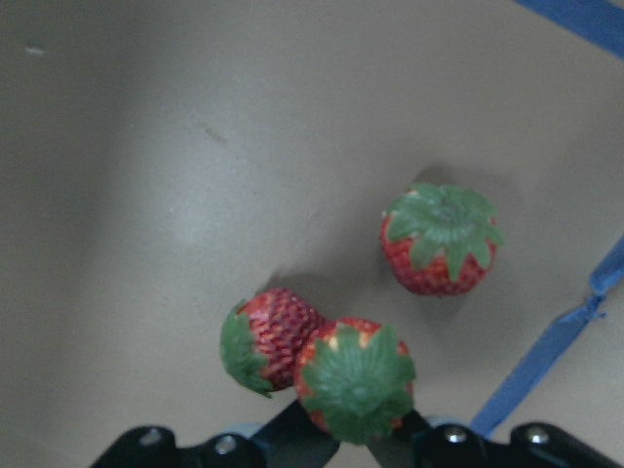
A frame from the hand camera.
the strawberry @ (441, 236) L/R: right
